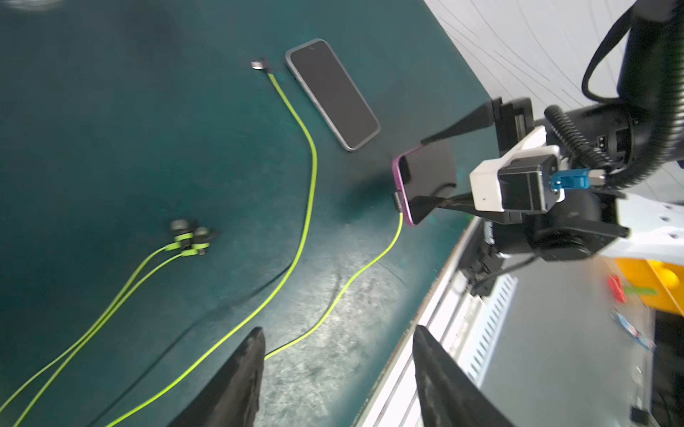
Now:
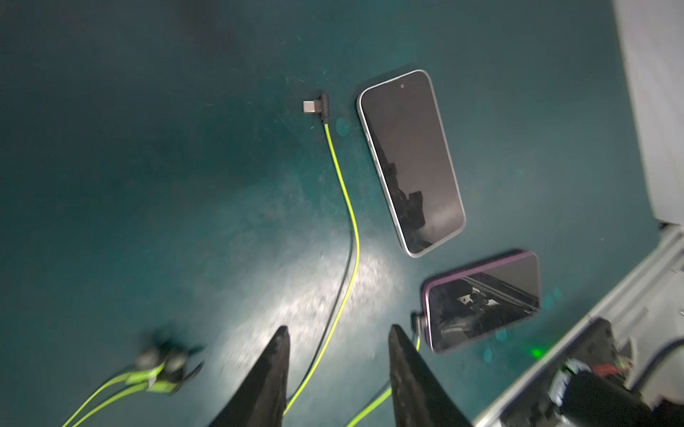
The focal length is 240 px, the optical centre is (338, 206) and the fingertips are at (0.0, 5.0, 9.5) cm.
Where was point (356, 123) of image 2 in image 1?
[289, 74]
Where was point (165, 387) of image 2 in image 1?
[197, 250]
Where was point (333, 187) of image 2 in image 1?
[285, 112]
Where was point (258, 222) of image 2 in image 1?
[239, 137]
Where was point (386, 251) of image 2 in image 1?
[333, 151]
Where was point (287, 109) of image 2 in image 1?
[243, 70]
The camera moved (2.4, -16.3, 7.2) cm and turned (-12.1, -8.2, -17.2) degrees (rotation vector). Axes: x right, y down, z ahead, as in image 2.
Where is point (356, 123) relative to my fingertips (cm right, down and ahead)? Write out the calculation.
Same point in image 1: (289, 74)
Lens distortion: small, but non-square pixels can throw off triangulation
Depth by eye ≈ 20.0 cm
Right of the camera ≈ 1.5 cm
Down from the camera ≈ -6.5 cm
From the fingertips = (right, down, depth) - fingertips = (1.5, -6.5, 20.0) - (0.0, 5.0, 9.5) = (1.5, -11.5, 10.5) cm
Between the fingers? no
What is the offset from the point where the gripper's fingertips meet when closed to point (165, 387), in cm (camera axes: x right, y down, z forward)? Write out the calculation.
Same point in image 1: (197, 250)
Lens distortion: small
With the camera's turn undone = (197, 250) rotated by (12.1, 8.2, 17.2) degrees = (241, 163)
Parallax in y = 163 - 387 = -224 px
Pixels from centre = 163 - 206 = -43 px
Depth = (focal length * move down - pixels from centre * move ahead) / parallax = (240 * (-16.3) - (-43) * 7.2) / (-224) = (-3912 - (-309.6)) / (-224) = -3602.4 / (-224) = 16.1 cm
Right of the camera ≈ -11.6 cm
Down from the camera ≈ 11.4 cm
From the fingertips = (right, down, depth) - fingertips = (-11.6, 11.4, 16.1) - (0.0, 5.0, 9.5) = (-11.6, 6.4, 6.6) cm
Between the fingers? no
